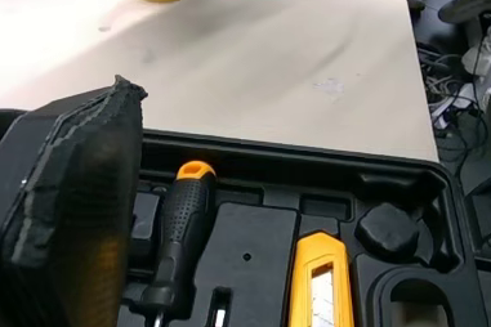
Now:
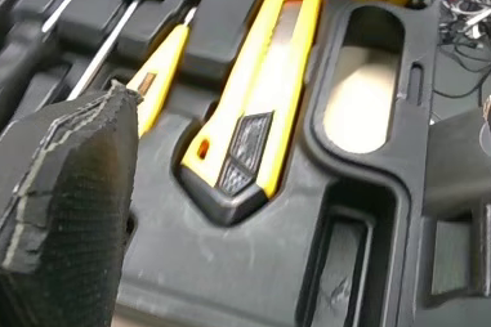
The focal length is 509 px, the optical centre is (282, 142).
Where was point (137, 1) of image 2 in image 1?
[159, 320]
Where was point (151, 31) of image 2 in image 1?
out of view
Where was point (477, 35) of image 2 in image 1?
[444, 125]
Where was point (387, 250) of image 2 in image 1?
out of view
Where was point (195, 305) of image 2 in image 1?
out of view
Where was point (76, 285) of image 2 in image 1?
on the gripper
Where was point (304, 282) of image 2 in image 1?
out of view
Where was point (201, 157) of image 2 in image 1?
out of view
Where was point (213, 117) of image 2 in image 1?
out of view
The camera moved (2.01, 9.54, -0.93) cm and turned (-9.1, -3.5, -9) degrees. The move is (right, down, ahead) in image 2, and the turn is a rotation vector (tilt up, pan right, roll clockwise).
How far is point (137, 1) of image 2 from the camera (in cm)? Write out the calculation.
Same point in image 1: (159, 320)
Lens distortion: small
Without the rotation = (159, 320) rotated by (9.1, 3.5, 9) degrees = (177, 214)
Parallax in y = 214 − 1 = 213 px
Pixels from centre = 214 − 142 = 72 px
Depth = (focal length × move down − pixels from centre × move ahead) ÷ parallax = (509 × 9.54 − 72 × (-0.93)) ÷ 213 = (4855.86 − (-66.96)) ÷ 213 = 4922.82 ÷ 213 = 23.1 cm
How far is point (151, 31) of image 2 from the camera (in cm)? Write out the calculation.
Same point in image 1: out of view, so can't triangulate
Depth ≈ 21.8 cm
